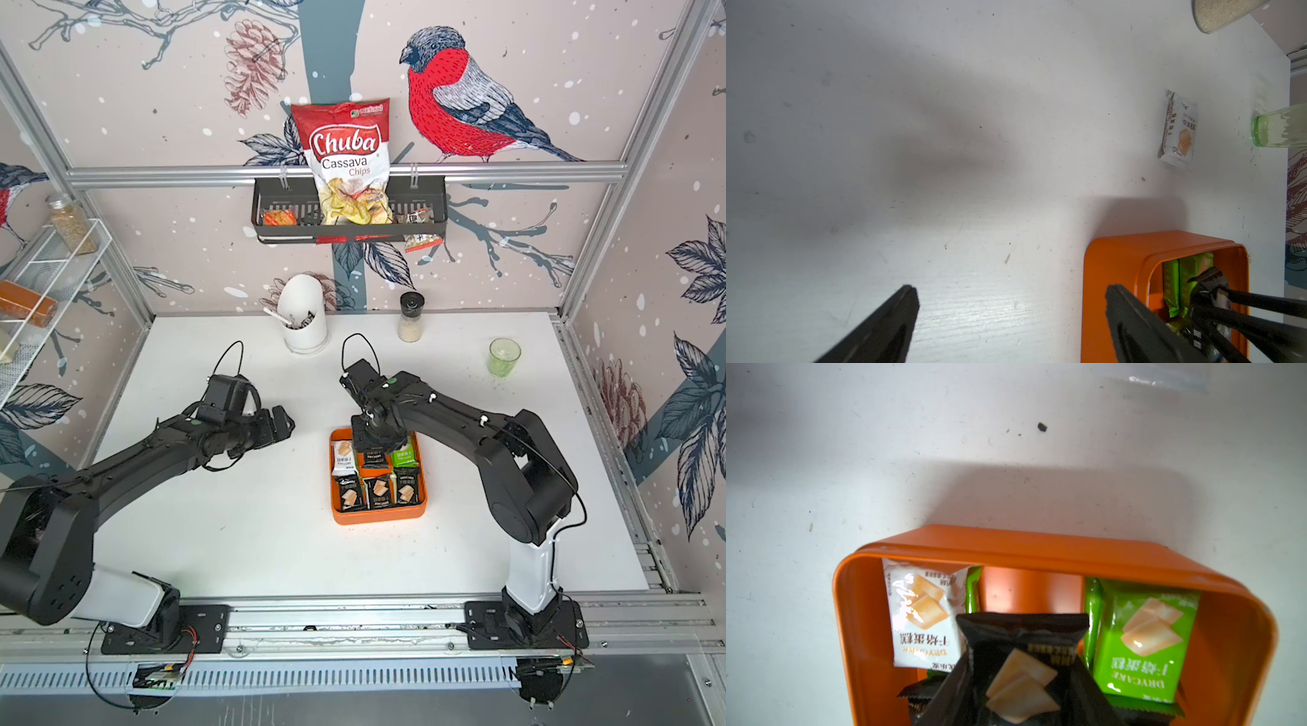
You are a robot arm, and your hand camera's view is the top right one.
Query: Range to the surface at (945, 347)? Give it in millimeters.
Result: It's roughly 146 mm from the lens.
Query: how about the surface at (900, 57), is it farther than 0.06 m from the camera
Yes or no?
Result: yes
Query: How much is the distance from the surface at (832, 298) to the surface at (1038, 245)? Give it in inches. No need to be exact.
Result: They're about 6 in apart.
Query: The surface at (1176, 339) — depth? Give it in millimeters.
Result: Estimated at 64 mm.
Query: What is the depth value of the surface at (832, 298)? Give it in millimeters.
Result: It's about 120 mm away.
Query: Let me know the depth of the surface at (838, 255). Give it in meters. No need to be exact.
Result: Roughly 0.12 m.
